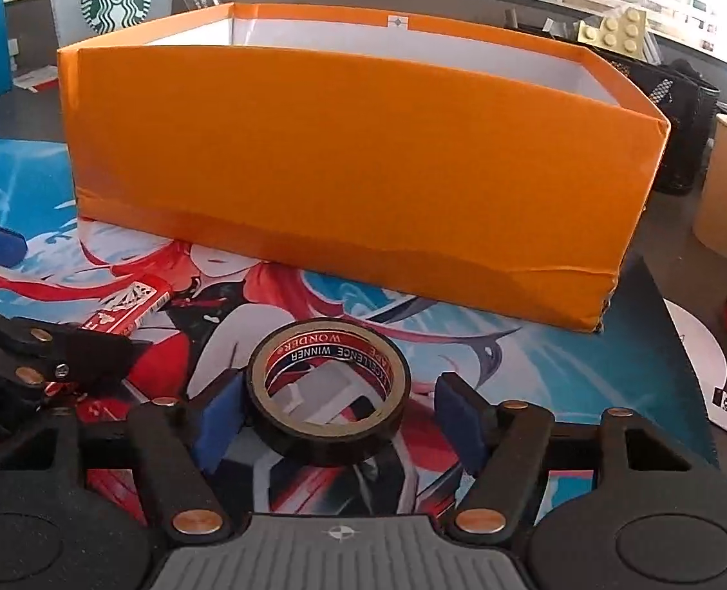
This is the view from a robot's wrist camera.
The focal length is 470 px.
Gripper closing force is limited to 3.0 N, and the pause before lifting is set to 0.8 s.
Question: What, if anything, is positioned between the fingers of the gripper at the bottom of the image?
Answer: A roll of black tape is positioned between the gripper's fingers, and the left fingertip appears to be touching it.

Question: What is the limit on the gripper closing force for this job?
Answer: The gripper closing force is limited to 3.0 N.

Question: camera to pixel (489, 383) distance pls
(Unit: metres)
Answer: 0.185

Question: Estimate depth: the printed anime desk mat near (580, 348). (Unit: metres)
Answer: 0.203

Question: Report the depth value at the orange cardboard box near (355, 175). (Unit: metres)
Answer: 0.189

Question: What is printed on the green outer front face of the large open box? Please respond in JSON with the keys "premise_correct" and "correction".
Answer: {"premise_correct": false, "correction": "The outer front face of the large open box is orange, not green, and it has no visible print."}

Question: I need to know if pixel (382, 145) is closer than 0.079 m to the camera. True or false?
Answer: False.

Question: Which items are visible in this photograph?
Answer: The photograph shows a black gripper, a roll of tape, an open box, a mat printed with an anime-style illustration, a small red and white object, part of a Starbucks logo, and a pale yellow studded brick among other background items.

